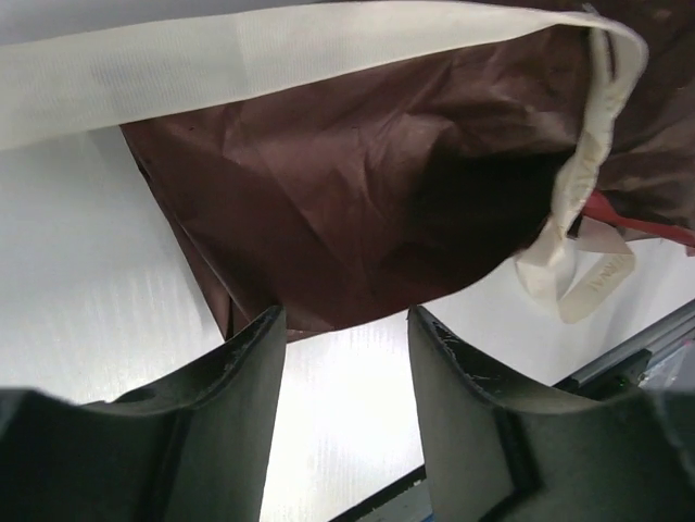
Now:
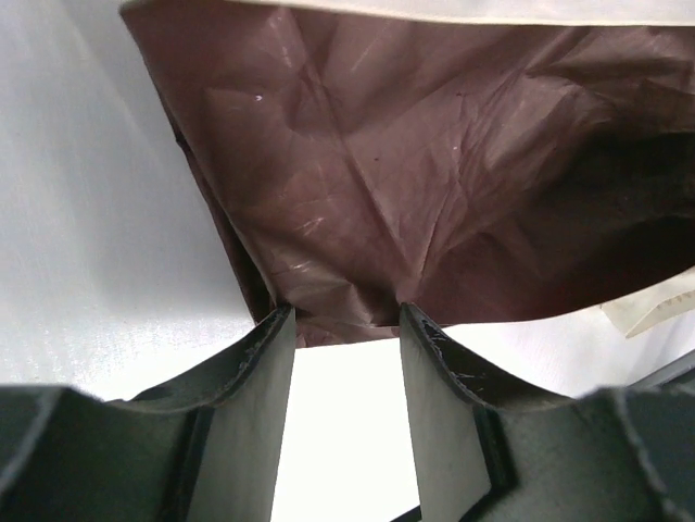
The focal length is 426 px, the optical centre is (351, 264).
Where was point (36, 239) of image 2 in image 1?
[59, 248]
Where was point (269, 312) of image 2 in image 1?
moved
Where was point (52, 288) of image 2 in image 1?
[71, 287]
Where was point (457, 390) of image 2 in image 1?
on the gripper
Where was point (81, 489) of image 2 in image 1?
on the gripper
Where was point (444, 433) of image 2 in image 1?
on the gripper
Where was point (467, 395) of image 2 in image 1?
on the gripper
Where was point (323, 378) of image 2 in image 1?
[297, 358]
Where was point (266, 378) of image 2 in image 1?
on the gripper
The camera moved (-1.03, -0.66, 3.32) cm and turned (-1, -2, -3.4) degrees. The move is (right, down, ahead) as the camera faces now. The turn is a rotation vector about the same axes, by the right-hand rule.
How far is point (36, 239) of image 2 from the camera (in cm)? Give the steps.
Match in image 1: (59, 248)
Lens distortion: small
Without the rotation = (59, 248) rotated by (1, 2, 3.4) degrees = (82, 225)
Parallax in x = 82 - 36 = 46 px
Pixels from centre = 82 - 351 = -269 px
Depth = (focal length × move right - pixels from centre × move ahead) / parallax = (426 × (-1.03) - (-269) × 3.32) / 46 = (-438.78 - (-893.08)) / 46 = 454.3 / 46 = 9.9 cm
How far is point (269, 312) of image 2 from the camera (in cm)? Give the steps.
Match in image 1: it moved, so can't triangulate
Estimated depth ≈ 13.7 cm
